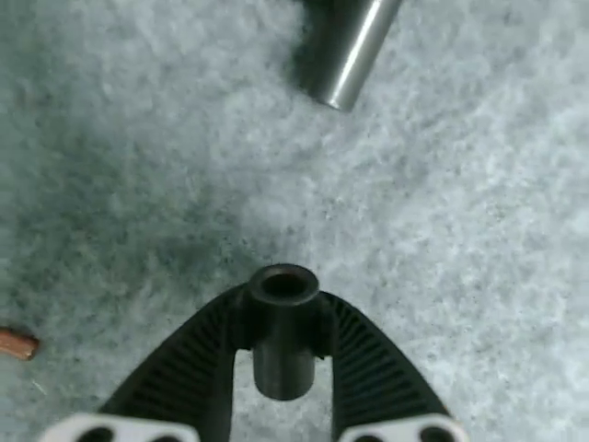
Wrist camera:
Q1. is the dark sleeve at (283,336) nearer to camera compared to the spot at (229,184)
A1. Yep.

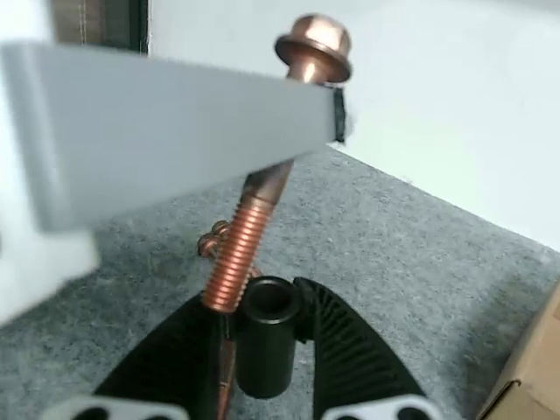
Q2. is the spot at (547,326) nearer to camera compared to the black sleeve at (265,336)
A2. Nope.

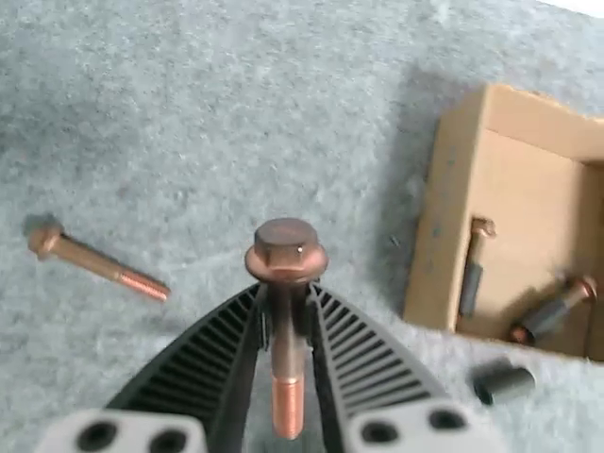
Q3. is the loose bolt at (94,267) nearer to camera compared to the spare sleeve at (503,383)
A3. Yep.

